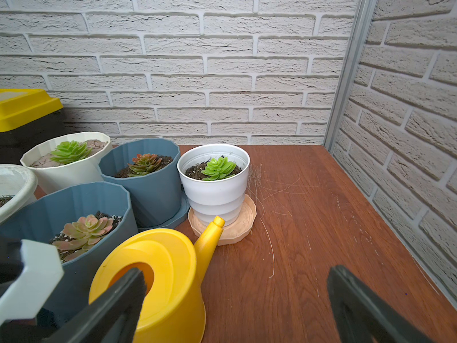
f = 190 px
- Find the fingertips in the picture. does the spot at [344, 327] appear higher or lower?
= lower
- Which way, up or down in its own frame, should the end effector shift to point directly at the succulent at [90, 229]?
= down
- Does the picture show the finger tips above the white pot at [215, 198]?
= no
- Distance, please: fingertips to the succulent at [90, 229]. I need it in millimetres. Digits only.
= 250
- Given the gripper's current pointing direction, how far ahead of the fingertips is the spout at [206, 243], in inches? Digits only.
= 3.8
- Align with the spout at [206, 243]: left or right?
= left
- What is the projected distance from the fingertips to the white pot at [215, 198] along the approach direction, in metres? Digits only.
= 0.195
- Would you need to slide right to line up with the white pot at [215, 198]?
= no
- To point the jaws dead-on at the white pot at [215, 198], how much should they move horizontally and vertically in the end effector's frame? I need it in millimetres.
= 38 left, 91 down
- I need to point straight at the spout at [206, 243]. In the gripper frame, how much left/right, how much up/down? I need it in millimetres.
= 37 left, 80 down
